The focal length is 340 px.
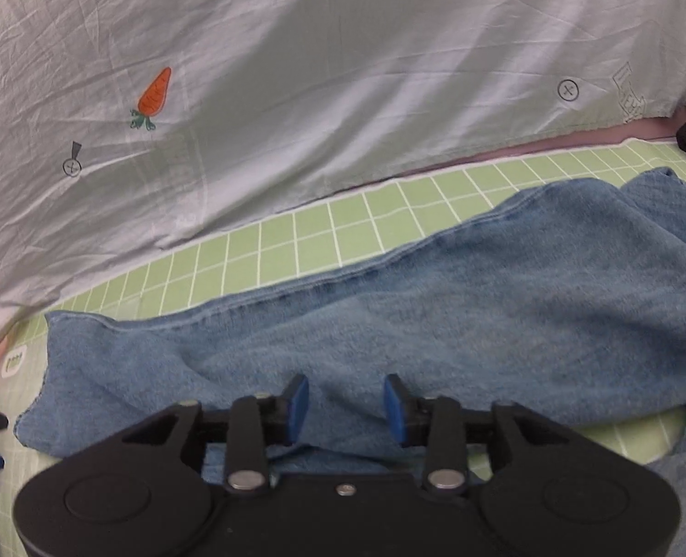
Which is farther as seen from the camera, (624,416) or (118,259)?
(118,259)

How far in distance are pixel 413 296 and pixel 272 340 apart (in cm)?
9.4

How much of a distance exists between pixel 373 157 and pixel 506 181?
0.139 meters

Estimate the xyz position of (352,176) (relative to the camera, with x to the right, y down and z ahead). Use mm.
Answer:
(9, -107, 346)

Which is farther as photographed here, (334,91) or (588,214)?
(334,91)

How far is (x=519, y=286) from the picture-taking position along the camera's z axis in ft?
0.669

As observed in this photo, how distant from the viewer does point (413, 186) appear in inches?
13.16

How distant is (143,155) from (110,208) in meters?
0.090

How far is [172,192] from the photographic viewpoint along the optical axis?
0.351 metres

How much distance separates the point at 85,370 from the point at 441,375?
0.959ft

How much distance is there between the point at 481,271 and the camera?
0.227 m

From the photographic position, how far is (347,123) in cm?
31.7

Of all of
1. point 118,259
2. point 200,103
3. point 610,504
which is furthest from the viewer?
point 118,259

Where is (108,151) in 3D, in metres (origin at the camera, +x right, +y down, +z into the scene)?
(-0.262, -0.146, 0.298)

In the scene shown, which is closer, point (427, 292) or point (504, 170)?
point (427, 292)

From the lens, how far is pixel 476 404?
0.159 meters

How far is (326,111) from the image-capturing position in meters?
0.310

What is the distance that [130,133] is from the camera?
0.954ft

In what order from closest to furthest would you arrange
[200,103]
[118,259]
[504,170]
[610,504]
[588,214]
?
[610,504] < [588,214] < [200,103] < [504,170] < [118,259]

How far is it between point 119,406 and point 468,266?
0.274 m

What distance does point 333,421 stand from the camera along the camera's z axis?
166mm

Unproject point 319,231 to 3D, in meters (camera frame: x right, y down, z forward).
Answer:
(-0.022, -0.044, 0.320)

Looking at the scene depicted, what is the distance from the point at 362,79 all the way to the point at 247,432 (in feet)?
1.043
